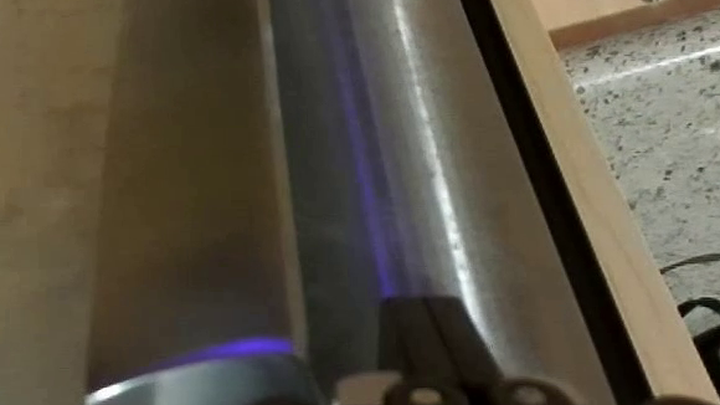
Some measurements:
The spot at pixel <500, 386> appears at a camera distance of 0.134 metres.
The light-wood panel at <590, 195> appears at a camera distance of 0.360 metres.
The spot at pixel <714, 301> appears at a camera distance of 0.666 metres.
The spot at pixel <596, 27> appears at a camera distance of 0.563 metres.
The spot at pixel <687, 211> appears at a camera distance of 0.607 metres.
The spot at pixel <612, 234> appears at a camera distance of 0.345 metres.
